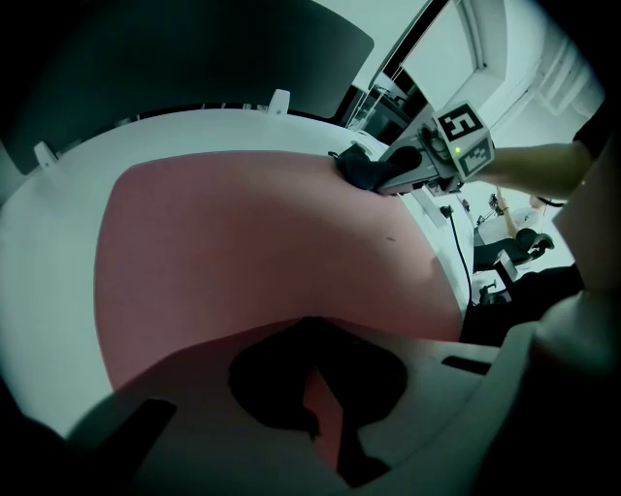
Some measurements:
In the actual world, the point at [222, 219] is how far from the point at [214, 300], in cm? Format: JSON -> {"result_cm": 6.8}
How far away from the viewer does the point at [214, 300] sit, in cm? Format: JSON -> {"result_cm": 8.9}
From this vantage point, how far off is the point at [267, 133], in cm? Format: JSON -> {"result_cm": 20.4}
What distance is the point at [222, 219] from the camera at, in cm? Format: JSON -> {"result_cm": 11.5}
So how much further back is the point at [405, 238] than the point at [270, 217], then, in cm? Format: JSON -> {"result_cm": 7.6}
Depth estimate for the point at [313, 297], please. I need it in cm. Format: JSON -> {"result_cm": 11.7}
